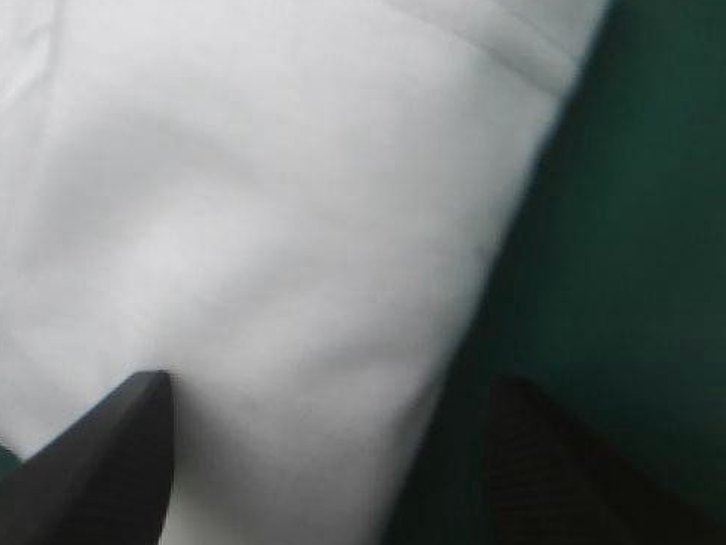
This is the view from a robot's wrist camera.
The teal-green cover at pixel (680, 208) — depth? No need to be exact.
4 inches
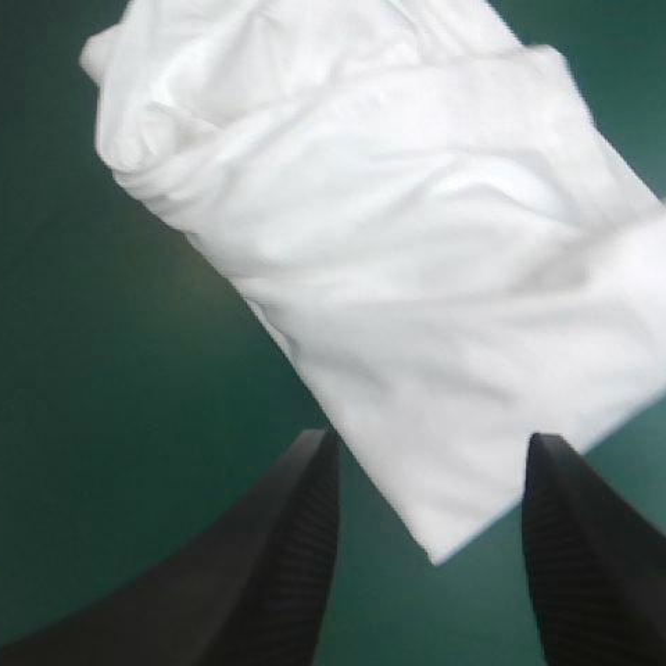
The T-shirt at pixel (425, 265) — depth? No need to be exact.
11 inches
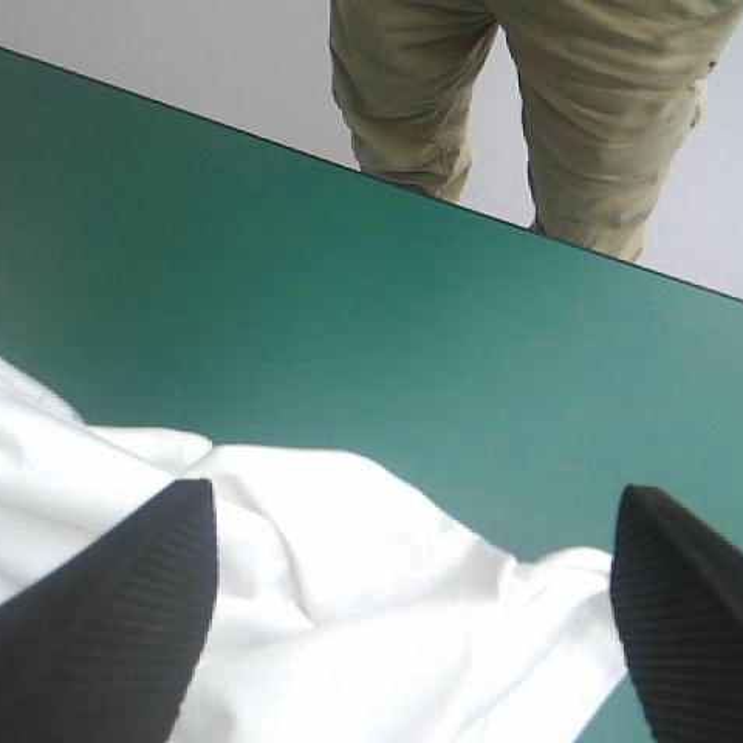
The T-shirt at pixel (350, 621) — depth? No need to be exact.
11 inches
